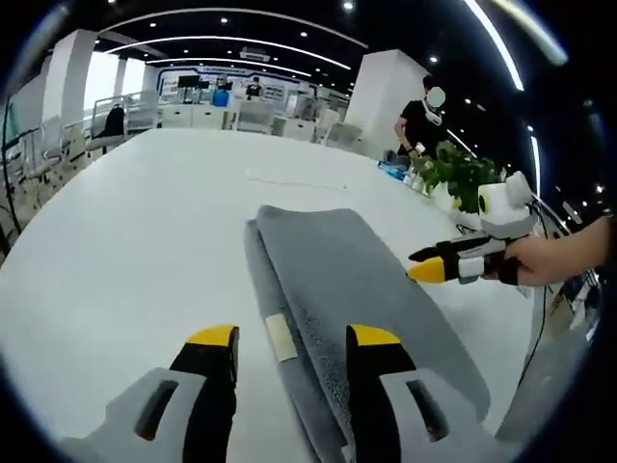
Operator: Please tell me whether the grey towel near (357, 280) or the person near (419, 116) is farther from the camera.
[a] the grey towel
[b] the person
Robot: b
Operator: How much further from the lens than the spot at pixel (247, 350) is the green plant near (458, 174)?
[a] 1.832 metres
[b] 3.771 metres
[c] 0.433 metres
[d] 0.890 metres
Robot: c
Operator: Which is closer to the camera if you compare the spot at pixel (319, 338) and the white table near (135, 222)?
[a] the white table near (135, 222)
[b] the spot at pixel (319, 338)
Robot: b
